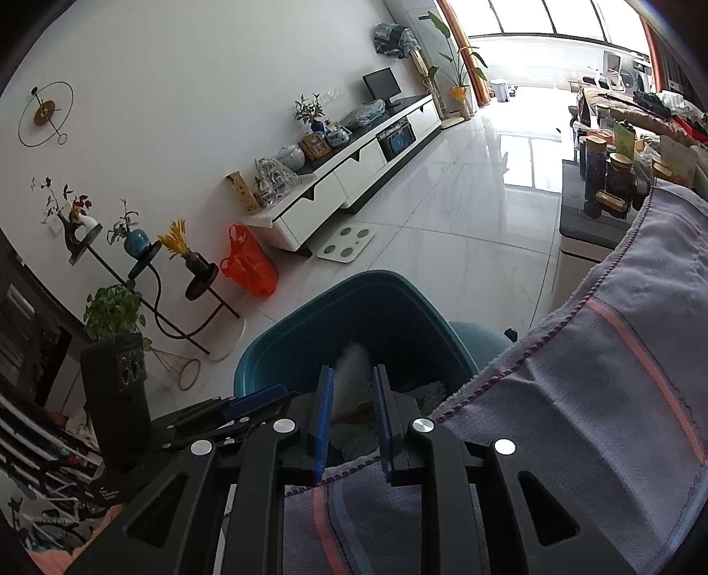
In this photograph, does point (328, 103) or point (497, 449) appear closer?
point (497, 449)

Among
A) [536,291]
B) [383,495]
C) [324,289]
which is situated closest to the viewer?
[383,495]

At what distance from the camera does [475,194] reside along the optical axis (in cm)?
140.0

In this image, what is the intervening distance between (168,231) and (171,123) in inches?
26.51

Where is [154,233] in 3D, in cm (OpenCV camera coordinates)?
(-110.2, -40.1, 121.3)

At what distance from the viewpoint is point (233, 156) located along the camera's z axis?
1.393 m

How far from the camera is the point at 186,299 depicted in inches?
56.10

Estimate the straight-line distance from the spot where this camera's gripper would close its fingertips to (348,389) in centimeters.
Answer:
18.3

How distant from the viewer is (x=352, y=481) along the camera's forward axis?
10.4 cm

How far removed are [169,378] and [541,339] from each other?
73.95 inches

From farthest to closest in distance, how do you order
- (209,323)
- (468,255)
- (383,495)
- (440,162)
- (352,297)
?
(440,162)
(209,323)
(468,255)
(352,297)
(383,495)

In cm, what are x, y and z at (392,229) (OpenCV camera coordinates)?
(24.3, -41.9, 147.5)

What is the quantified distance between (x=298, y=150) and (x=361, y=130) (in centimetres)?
52.5

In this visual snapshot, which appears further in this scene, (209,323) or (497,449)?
(209,323)

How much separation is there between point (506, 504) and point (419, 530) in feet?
0.173

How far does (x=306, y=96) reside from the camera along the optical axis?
1.547m

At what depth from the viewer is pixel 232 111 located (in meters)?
1.271

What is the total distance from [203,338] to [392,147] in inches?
74.22

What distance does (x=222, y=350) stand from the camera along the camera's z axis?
55.89 inches

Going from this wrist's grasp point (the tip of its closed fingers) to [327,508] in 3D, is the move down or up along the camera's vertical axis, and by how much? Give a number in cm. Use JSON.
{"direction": "down", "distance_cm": 5.5}

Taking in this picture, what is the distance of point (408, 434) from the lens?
0.073m

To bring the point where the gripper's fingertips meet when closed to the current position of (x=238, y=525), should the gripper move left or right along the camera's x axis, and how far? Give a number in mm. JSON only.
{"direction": "left", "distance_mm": 24}

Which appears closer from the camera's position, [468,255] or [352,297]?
[352,297]

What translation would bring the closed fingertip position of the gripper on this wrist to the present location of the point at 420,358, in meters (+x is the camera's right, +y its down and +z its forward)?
(0.075, 0.021, 0.151)

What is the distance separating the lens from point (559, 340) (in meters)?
0.098

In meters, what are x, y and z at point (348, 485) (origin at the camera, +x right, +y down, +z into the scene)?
(-0.001, 0.082, 0.103)

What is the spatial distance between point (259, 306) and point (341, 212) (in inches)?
33.39
